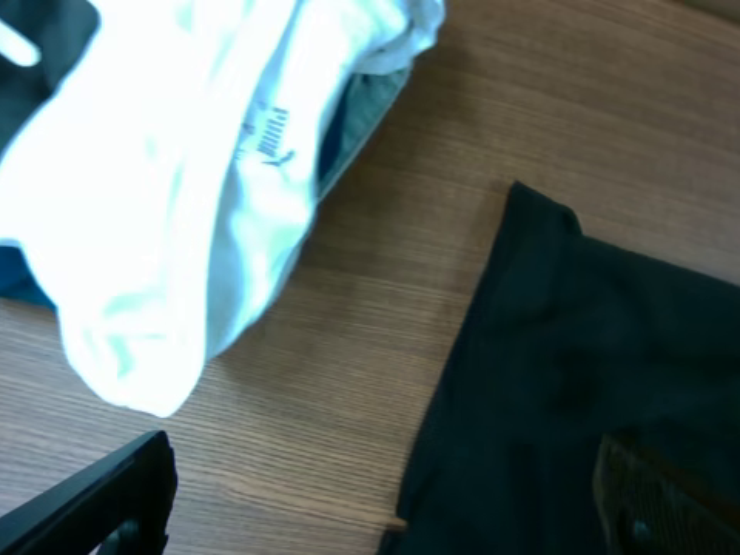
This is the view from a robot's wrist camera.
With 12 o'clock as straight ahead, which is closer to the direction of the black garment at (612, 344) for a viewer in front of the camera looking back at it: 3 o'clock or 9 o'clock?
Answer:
9 o'clock
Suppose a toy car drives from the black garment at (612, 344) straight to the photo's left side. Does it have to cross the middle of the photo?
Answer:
yes
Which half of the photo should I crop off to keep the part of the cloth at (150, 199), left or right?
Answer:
right
